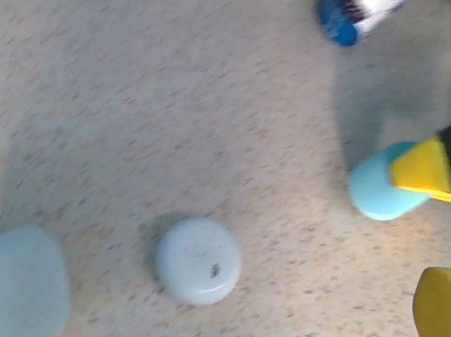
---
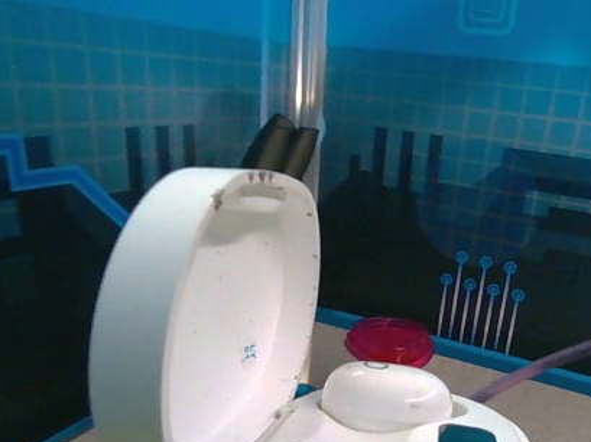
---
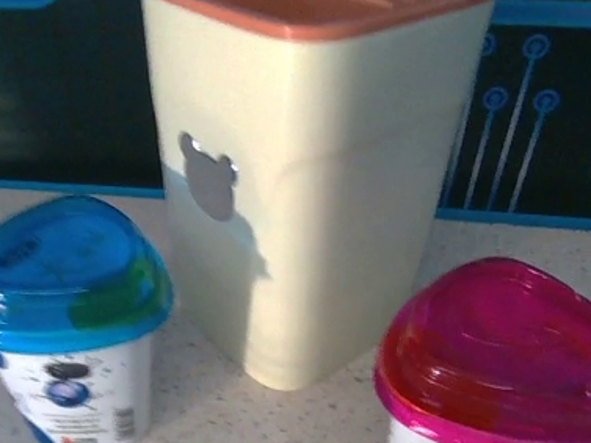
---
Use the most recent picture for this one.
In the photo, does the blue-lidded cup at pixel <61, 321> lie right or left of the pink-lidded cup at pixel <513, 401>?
left
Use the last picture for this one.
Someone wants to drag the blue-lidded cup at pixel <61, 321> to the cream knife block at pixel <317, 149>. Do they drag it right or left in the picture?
right
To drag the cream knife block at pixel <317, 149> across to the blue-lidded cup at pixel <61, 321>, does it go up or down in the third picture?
down
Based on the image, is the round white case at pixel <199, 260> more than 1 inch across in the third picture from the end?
yes
